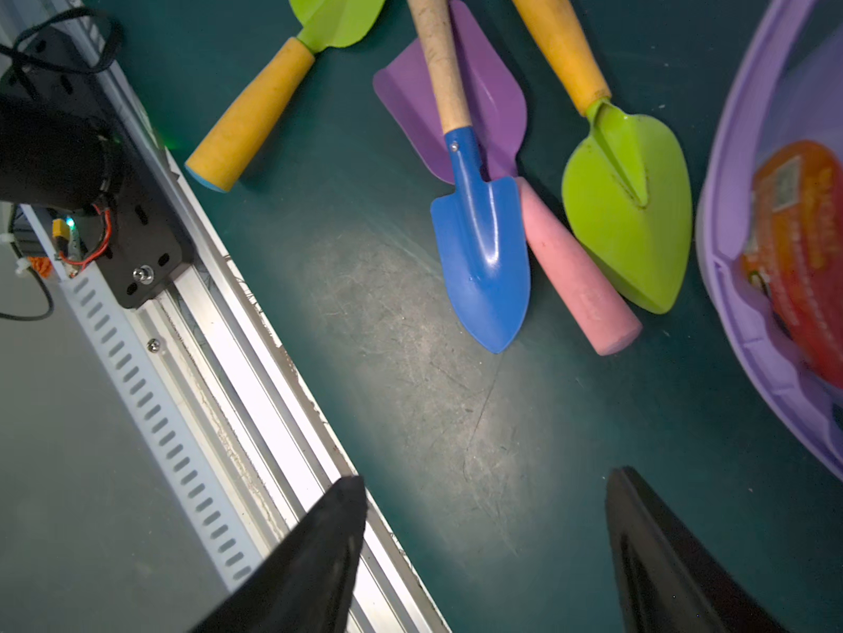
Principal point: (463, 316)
[request] How far and in which direction is the lime-green trowel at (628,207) from the gripper's fingertips? Give it as x, y, z in centimetres using camera axes x right, y down, z forward.
[reply] 8.5, -9.5, 9.6
[request] Relative to the point where the closed fingertips meet, find the position of the pale wooden trowel handle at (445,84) along the camera axes x right, y down, z forward. Give the answer in centimetres.
[reply] -1.4, -16.3, 10.6
